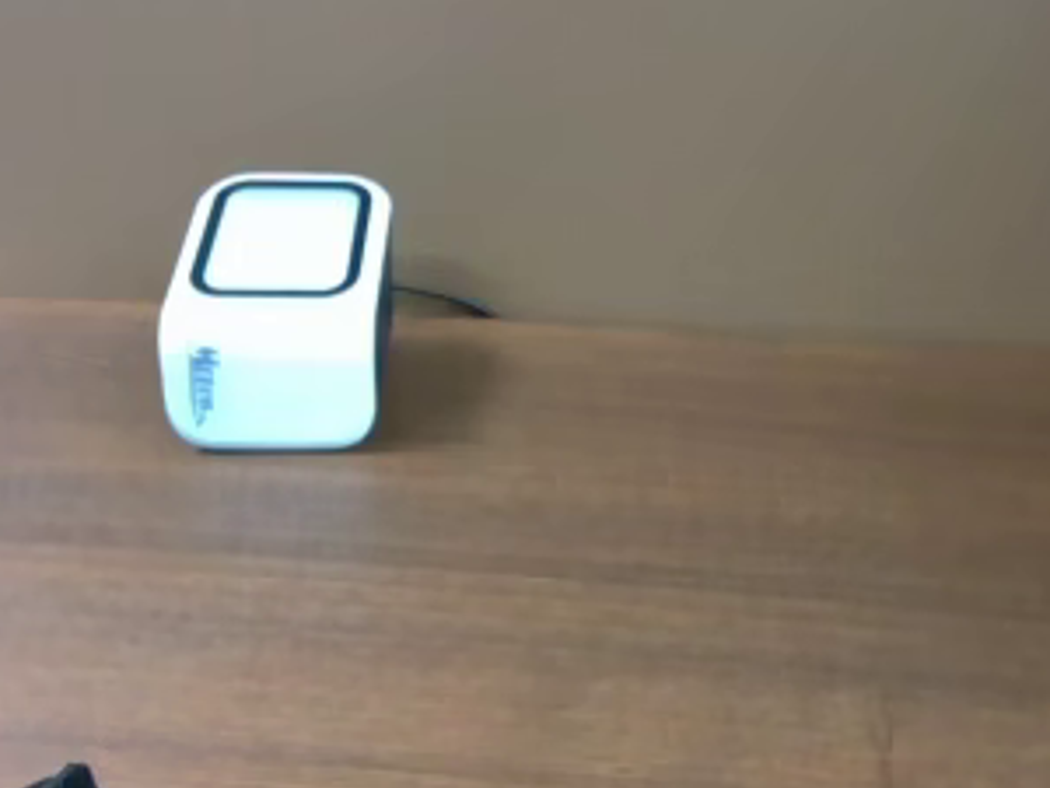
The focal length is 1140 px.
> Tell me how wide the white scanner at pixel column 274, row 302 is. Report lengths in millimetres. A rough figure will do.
approximately 93 millimetres
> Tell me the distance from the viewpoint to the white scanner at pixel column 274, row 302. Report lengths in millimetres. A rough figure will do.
approximately 480 millimetres
